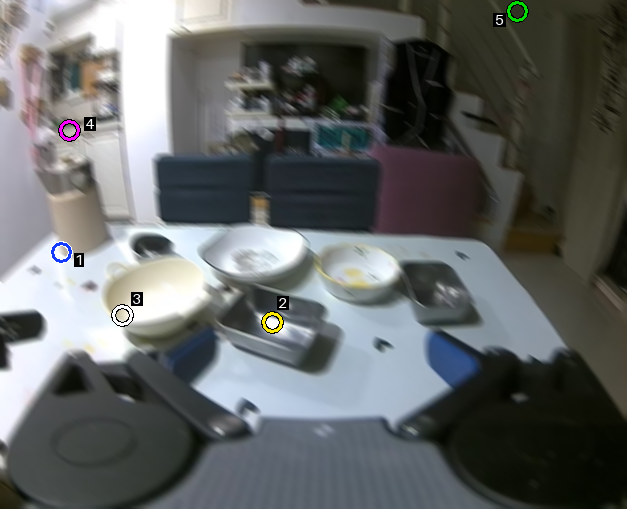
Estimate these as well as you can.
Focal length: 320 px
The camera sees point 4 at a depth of 201.2 cm.
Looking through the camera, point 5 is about 150.1 cm away.
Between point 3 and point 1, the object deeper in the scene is point 1.
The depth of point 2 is 49.9 cm.
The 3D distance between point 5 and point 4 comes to 366.7 cm.
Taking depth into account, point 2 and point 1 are 60.8 cm apart.
